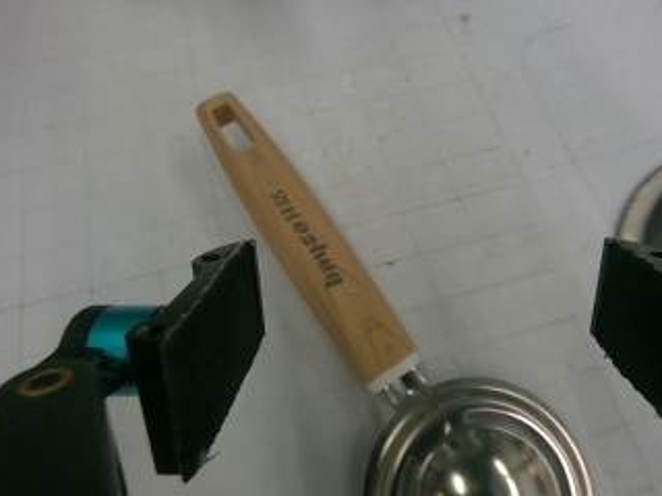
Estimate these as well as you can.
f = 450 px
| the handle measured width | 0.020 m |
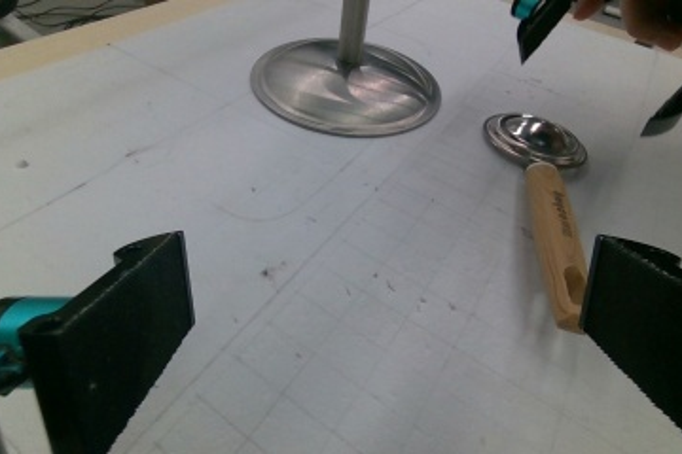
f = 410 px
| the wooden handle measured width | 0.021 m |
